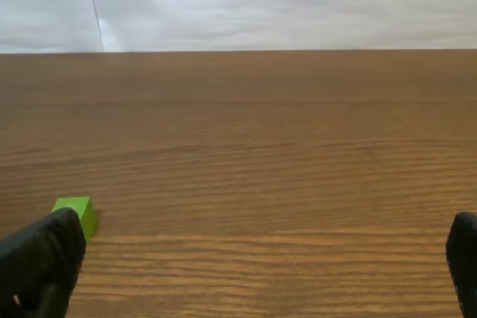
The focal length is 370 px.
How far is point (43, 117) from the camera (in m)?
0.454
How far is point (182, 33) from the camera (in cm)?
60.9
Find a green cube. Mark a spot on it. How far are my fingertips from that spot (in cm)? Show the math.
Where the fingertips would meet: pixel (267, 227), depth ≈ 9.8 cm
Green cube: pixel (84, 204), depth ≈ 30.1 cm
Ahead = object depth - fingertip depth = 30.1 - 9.8 = 20.3 cm
Right of the fingertips ≈ -14.8 cm
Down from the fingertips ≈ 4.2 cm
Total distance = √(ahead² + right² + down²) = √(20.3² + (-14.8)² + 4.2²) = 25.5 cm
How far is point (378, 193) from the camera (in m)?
0.351
